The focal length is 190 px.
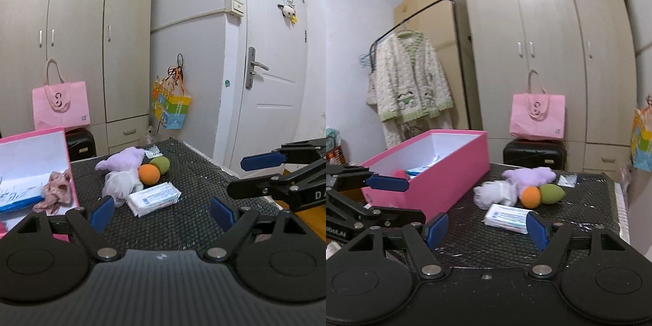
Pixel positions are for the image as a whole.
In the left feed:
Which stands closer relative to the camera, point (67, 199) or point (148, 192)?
point (67, 199)

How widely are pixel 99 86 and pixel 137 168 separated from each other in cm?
88.5

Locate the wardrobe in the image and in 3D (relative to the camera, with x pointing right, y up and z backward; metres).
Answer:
[71,62], at (-0.533, 0.572, -0.874)

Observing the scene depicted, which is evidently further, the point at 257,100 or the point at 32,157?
the point at 257,100

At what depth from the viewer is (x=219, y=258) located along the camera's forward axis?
56 millimetres

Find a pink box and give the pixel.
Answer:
(65, 155)

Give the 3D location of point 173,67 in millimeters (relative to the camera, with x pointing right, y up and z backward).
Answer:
(60, 533, -956)

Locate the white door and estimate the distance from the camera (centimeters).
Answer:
(276, 75), 89.9 centimeters

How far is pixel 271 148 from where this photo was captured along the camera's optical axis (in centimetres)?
119.7

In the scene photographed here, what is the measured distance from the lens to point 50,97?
0.83 meters

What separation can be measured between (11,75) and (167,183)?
103.1 cm

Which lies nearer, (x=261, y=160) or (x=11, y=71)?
(x=261, y=160)

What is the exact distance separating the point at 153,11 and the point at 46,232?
4.857ft

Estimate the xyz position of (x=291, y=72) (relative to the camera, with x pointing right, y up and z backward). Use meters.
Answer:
(0.908, 0.615, -0.966)

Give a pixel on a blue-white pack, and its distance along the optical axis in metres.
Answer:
[16, 201], 0.248 metres

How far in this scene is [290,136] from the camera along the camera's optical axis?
1.28m

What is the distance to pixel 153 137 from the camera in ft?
4.53

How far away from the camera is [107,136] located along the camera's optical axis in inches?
49.09

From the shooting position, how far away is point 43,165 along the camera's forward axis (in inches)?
14.44

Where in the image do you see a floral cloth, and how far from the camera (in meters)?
(57, 193), 0.273 meters

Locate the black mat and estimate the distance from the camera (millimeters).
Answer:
(183,226), 290 millimeters

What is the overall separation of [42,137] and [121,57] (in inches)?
37.11

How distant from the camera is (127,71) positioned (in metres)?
1.12
